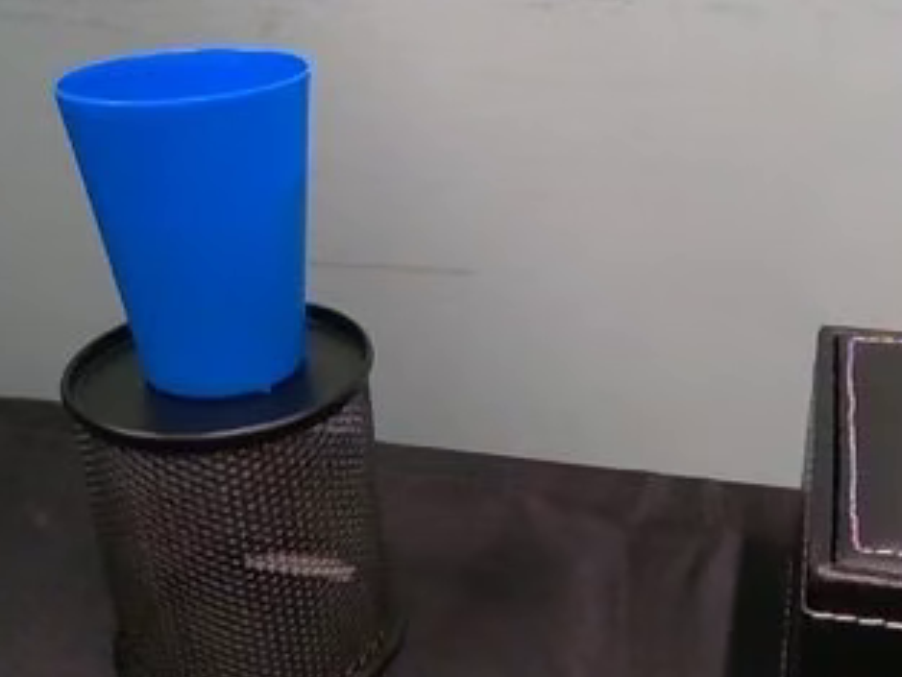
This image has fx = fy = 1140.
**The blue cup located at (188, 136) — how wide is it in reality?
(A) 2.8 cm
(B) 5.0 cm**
B

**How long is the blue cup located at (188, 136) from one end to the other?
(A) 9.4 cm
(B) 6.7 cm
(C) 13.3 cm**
A

